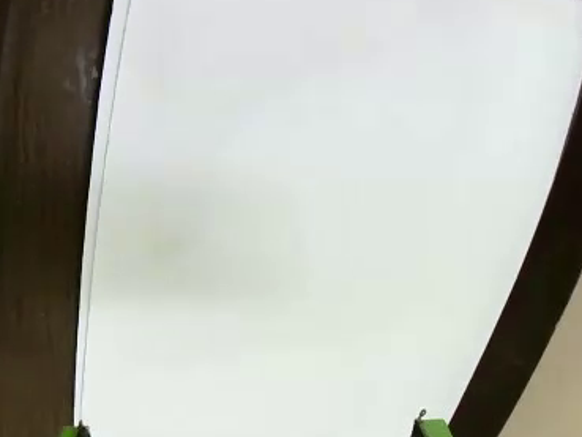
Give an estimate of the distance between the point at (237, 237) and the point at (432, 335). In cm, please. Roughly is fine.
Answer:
13
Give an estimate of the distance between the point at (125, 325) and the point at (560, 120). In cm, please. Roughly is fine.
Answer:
22
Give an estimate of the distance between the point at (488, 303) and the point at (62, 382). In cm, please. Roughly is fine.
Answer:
21
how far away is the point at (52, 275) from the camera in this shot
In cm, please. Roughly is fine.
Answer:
17
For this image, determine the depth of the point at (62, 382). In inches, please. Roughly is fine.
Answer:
7
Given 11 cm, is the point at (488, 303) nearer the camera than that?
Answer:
Nope
